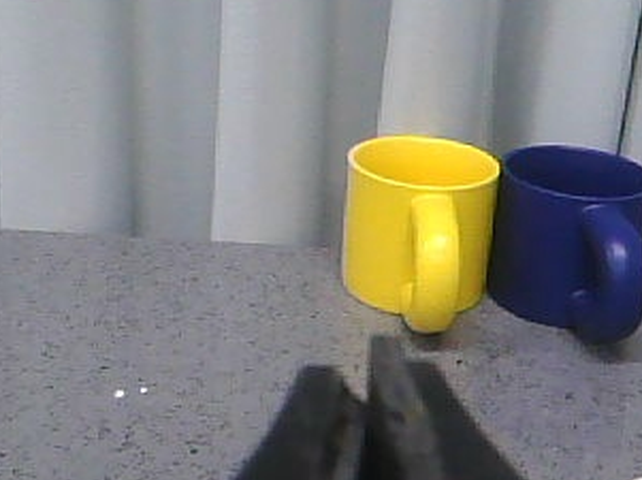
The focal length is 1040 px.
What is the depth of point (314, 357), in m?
0.552
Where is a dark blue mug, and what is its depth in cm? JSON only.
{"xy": [570, 220], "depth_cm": 57.4}
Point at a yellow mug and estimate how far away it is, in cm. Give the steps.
Pixel: (419, 193)
Endpoints: (343, 229), (488, 238)
Apparent size = √((488 − 343)² + (238 − 229)²) = 145 px
Actual size ≈ 8.5 cm
Depth = focal length × actual size ÷ apparent size = 1040 × 8.5 ÷ 145 = 61.0 cm
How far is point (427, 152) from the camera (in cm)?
64.5
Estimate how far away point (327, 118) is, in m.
0.672
